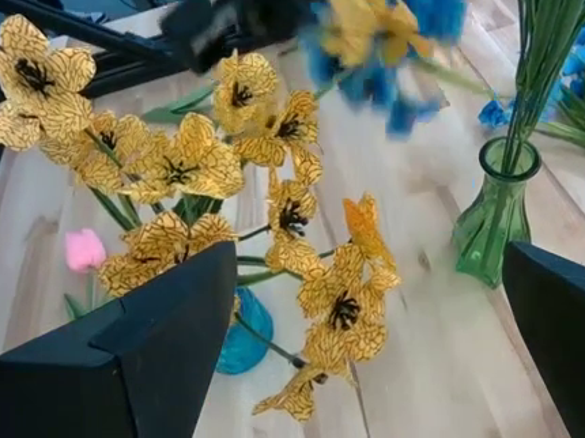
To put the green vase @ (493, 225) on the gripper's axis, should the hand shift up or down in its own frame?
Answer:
down
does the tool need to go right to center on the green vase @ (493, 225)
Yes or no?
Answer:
yes
